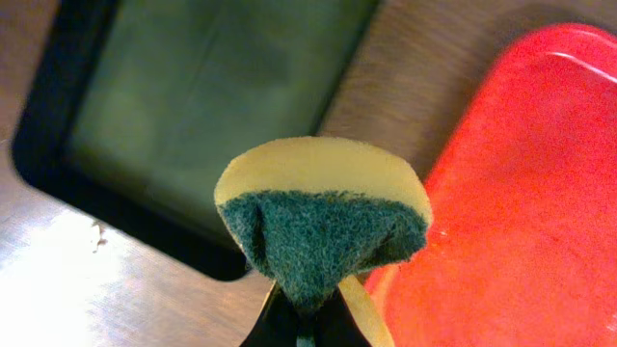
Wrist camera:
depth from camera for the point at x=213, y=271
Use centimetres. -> Approximately 21.6 centimetres.
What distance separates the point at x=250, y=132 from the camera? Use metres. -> 0.236 metres from the camera.
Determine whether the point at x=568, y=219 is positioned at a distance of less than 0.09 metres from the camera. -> No
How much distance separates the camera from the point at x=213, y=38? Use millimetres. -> Its depth is about 231 millimetres.
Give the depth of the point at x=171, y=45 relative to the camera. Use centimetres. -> The camera is 23.4 centimetres from the point at x=171, y=45.
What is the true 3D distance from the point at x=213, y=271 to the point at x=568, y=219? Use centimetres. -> My estimate is 26.0 centimetres.
